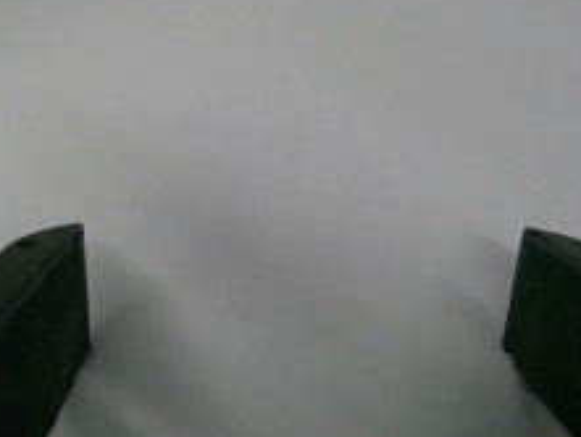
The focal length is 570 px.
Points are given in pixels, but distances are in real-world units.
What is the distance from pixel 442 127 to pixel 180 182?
2.32 inches

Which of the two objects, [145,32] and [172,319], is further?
[145,32]

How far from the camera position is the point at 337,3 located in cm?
14.7

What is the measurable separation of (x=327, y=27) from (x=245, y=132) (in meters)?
0.038

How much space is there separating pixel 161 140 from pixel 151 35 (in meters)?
0.032

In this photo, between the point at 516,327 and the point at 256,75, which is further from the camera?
the point at 256,75

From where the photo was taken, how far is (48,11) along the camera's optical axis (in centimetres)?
13.9

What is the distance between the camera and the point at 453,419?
0.099 meters

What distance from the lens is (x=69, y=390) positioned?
90mm

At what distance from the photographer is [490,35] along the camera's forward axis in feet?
0.475

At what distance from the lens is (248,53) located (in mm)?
136

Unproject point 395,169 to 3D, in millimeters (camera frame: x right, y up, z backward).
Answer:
(22, 10, -123)

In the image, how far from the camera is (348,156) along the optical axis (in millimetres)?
124

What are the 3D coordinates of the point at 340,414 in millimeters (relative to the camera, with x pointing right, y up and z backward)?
(8, -33, -98)

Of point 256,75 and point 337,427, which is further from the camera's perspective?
point 256,75

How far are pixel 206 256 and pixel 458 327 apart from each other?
0.048 metres

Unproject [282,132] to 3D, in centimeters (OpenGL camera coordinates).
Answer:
(-0.2, 1.9, -12.6)

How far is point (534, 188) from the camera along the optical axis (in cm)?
12.3

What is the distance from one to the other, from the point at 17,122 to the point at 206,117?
42 mm

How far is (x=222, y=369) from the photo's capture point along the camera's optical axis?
10.0cm

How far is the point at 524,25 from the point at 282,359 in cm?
10.5

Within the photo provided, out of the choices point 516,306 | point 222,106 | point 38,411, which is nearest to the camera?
point 38,411

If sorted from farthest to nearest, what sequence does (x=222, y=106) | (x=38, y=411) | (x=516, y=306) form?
(x=222, y=106)
(x=516, y=306)
(x=38, y=411)
